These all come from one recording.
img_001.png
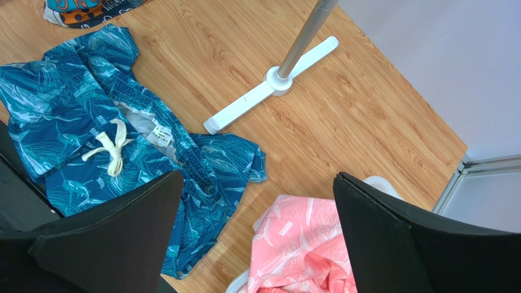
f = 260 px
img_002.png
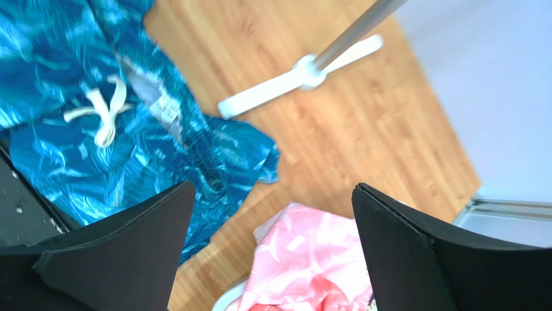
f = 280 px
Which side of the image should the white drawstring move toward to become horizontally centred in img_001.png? right
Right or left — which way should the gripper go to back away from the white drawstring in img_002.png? right
